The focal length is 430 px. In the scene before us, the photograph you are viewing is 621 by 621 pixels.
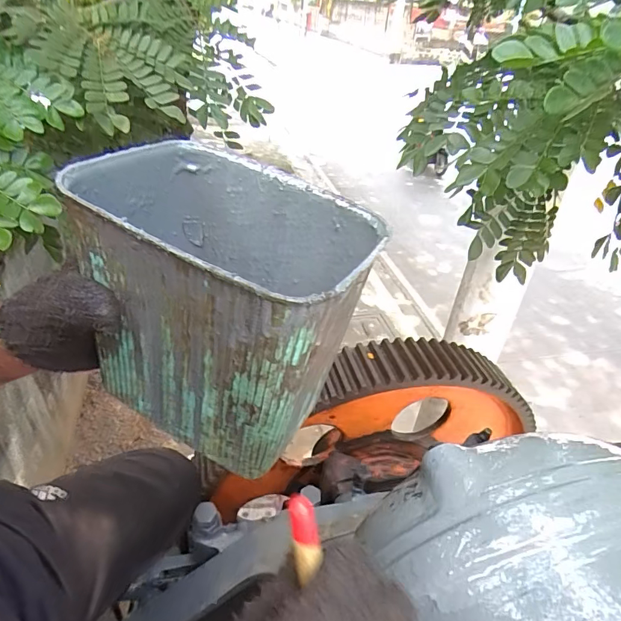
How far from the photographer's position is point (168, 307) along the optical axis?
217 mm

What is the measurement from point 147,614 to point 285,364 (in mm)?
758

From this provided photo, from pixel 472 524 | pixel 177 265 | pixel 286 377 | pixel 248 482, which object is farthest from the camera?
pixel 248 482

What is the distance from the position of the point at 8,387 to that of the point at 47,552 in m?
2.04

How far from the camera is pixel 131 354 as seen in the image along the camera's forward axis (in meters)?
0.26

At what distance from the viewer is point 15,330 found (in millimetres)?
276

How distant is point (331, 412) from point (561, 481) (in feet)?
1.81

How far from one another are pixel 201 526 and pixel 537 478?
60.3 centimetres

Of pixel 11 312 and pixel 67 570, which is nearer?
pixel 11 312

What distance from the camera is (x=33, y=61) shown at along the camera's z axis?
1.927 ft

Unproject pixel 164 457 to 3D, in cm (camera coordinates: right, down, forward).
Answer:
(-21.7, 21.9, 64.7)

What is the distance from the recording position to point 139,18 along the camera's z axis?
682mm

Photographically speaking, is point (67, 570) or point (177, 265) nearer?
point (177, 265)

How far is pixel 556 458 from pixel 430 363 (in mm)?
468

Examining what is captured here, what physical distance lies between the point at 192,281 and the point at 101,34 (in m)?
0.65

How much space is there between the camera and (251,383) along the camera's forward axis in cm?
21.9

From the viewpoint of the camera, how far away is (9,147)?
1.793 ft

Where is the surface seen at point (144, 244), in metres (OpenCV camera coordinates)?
(-0.075, -0.030, 0.196)

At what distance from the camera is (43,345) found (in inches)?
10.48

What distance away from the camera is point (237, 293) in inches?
7.34

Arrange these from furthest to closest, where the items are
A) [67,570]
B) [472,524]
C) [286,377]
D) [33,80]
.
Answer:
[33,80]
[67,570]
[472,524]
[286,377]

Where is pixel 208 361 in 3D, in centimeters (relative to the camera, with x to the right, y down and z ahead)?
(-5.3, 2.7, 22.7)
